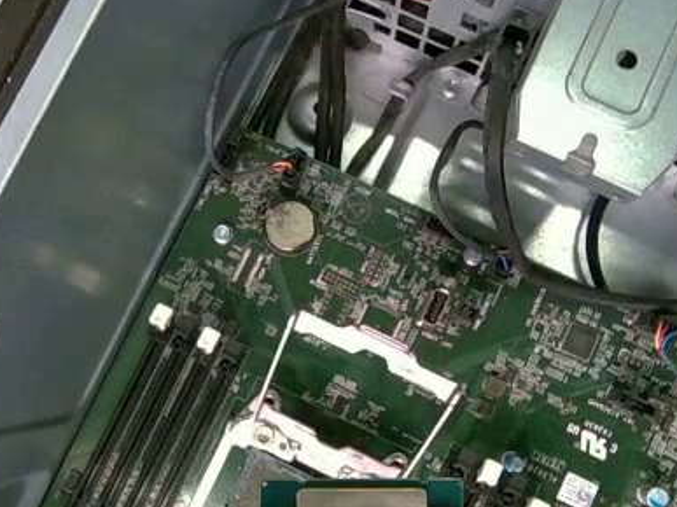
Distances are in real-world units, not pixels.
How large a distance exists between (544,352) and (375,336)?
67 millimetres

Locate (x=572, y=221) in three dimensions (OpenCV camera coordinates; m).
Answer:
(0.098, -0.013, 0.294)

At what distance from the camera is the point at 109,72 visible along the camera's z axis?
16.3 centimetres

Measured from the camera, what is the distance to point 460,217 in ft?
0.967

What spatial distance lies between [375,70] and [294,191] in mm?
69

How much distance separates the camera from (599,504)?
26.5cm

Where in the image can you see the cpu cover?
(357, 350)

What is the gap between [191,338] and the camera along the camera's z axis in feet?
0.887

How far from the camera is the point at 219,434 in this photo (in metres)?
0.267

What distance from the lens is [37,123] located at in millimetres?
134

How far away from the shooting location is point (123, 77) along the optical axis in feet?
0.570

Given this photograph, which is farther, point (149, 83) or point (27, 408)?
point (27, 408)

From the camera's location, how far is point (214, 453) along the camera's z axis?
0.874 ft

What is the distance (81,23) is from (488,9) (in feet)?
0.509

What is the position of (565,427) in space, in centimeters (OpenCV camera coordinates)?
(8.8, 6.8, 27.0)

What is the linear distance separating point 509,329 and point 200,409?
0.413ft

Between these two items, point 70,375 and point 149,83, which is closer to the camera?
point 149,83
